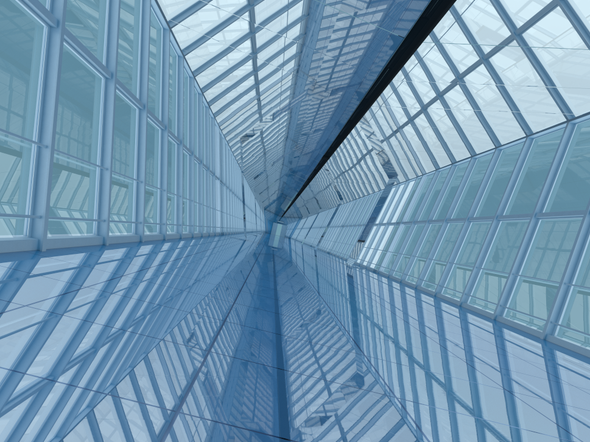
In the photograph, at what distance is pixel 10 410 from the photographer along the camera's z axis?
177 centimetres

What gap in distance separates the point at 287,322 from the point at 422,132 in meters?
9.99

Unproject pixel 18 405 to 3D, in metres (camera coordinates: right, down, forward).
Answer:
(-0.84, 0.53, 1.82)

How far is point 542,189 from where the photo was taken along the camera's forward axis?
38.0 feet

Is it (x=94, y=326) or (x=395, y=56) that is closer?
(x=94, y=326)

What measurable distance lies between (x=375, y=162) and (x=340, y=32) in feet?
41.2

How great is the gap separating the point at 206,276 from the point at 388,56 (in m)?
4.12

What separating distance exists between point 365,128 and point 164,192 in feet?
17.3

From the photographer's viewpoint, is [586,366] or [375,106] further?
[375,106]

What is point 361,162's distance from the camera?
20128mm

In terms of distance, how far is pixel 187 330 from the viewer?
3.44 metres

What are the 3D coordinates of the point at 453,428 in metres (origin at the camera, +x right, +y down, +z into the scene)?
(0.74, 0.91, 2.81)

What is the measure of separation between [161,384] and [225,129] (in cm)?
2163

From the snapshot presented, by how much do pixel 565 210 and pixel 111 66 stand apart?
1324 inches

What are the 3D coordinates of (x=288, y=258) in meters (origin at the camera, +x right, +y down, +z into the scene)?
(-0.18, 1.03, 16.61)

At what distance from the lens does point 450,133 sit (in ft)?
44.5

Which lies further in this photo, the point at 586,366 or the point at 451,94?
the point at 451,94

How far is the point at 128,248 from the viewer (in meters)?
7.48

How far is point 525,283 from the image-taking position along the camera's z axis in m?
31.7

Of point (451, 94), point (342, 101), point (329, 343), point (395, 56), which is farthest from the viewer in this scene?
point (342, 101)

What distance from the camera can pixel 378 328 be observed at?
18.7 ft

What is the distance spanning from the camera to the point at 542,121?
11.7m

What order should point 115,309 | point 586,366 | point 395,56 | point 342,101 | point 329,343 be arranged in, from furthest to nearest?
1. point 342,101
2. point 395,56
3. point 586,366
4. point 329,343
5. point 115,309
